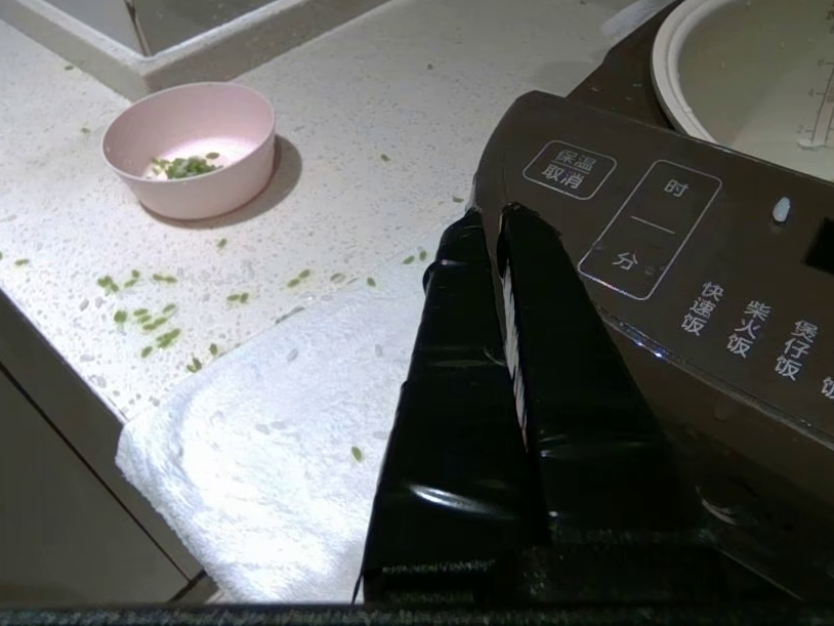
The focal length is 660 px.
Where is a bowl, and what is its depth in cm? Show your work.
Position in the image: (199, 120)
Edges: (106, 159), (274, 144)
Size in pixels = sqrt((274 - 106)^2 + (159 - 144)^2) = 169 px
Real size ≈ 11.8 cm
Depth = focal length * real size / size in pixels = 660 * 11.8 / 169 = 46.1 cm
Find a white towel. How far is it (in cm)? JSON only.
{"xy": [240, 460], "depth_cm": 32.6}
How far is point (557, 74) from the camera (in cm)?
57.9
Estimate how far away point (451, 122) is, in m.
0.534
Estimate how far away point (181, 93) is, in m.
0.495
